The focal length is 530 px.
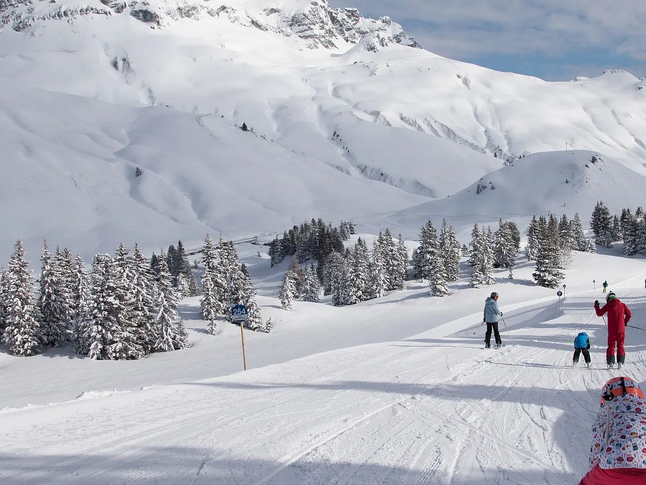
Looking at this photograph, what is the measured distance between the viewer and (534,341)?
54.0 feet

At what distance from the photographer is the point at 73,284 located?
41501 millimetres

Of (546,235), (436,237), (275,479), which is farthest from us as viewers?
(436,237)

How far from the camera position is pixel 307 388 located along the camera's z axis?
10.6 meters

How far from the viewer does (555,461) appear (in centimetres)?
577

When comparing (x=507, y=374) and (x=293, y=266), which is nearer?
(x=507, y=374)

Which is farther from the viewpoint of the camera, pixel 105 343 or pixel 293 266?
pixel 293 266

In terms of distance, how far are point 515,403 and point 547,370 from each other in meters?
3.26

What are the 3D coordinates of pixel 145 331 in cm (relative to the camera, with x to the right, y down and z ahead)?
(-1153, 601, 3815)

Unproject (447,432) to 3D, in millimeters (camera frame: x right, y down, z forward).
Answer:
(1724, 2599, 7046)

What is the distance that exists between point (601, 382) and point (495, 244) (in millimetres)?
69016

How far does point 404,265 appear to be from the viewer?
67.8 meters

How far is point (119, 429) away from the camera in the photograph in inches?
326

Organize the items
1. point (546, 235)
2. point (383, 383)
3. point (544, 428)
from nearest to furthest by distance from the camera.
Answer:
point (544, 428) < point (383, 383) < point (546, 235)

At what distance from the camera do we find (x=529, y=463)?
19.0 feet

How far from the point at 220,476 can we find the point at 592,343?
14045mm

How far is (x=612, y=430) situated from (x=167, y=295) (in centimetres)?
3843

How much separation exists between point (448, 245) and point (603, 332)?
40063mm

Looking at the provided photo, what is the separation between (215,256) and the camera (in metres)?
49.0

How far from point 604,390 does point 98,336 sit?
35918 millimetres

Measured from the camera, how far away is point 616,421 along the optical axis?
11.1 feet

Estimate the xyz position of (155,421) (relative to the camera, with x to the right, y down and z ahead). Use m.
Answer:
(-2.47, 2.75, 8.67)
